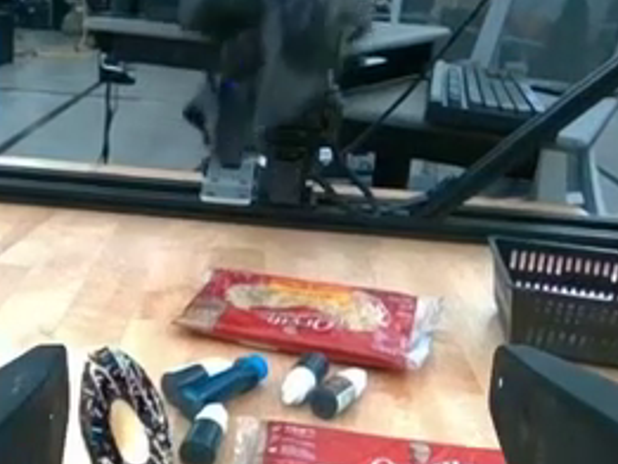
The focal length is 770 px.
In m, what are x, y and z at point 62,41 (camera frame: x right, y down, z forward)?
(-1.690, -1.306, 5.085)

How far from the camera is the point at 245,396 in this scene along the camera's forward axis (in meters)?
0.46

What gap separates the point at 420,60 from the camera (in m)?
1.34

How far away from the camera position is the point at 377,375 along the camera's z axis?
0.50m

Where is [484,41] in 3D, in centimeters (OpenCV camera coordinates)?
(38.2, -42.4, 177.2)

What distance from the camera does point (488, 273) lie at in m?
0.70

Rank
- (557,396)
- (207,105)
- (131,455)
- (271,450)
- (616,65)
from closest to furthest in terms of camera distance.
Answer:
(557,396) → (131,455) → (271,450) → (207,105) → (616,65)

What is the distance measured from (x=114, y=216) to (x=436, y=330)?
333 mm

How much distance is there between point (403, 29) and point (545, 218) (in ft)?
2.42

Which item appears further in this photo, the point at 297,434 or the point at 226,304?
the point at 226,304

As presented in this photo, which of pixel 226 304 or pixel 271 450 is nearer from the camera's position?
pixel 271 450

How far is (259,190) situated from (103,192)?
160 mm

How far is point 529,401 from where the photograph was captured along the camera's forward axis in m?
0.10

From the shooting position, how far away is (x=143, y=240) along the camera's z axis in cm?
68.4

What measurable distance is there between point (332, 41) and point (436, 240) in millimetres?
285

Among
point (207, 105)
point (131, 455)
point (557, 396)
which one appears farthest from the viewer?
point (207, 105)

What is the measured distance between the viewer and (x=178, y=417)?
422mm

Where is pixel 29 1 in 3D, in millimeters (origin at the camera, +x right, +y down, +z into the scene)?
(-1896, -1567, 5001)

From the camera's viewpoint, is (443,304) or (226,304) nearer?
(226,304)

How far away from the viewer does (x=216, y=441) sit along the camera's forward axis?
0.39 m

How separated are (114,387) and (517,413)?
0.848 feet

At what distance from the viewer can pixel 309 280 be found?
23.52 inches
